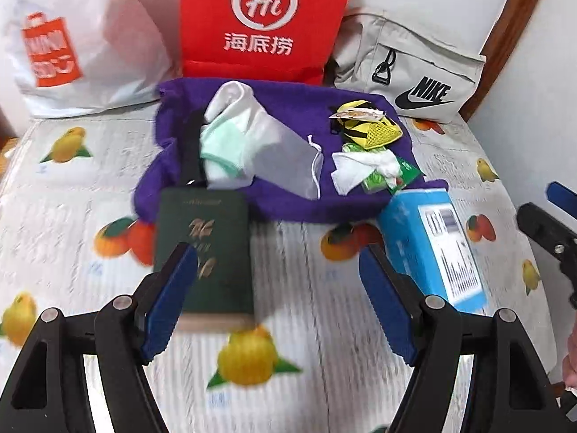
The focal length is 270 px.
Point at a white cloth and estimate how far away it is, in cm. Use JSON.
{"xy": [353, 167], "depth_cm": 33.2}
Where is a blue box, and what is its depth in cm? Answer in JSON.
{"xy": [422, 231], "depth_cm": 25.3}
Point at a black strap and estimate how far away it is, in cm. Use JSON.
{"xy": [189, 142], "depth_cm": 28.8}
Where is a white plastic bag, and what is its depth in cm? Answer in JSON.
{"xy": [85, 48], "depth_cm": 22.9}
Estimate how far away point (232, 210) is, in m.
0.225
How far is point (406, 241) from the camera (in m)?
0.263
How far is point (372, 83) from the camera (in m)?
0.422
